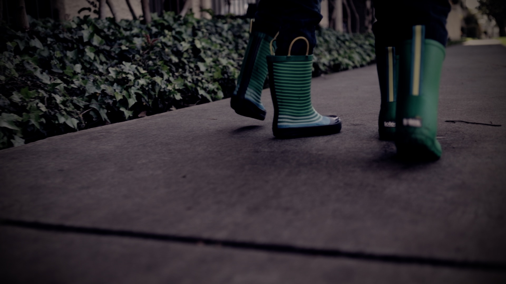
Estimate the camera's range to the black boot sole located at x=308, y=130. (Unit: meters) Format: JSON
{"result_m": 1.47}
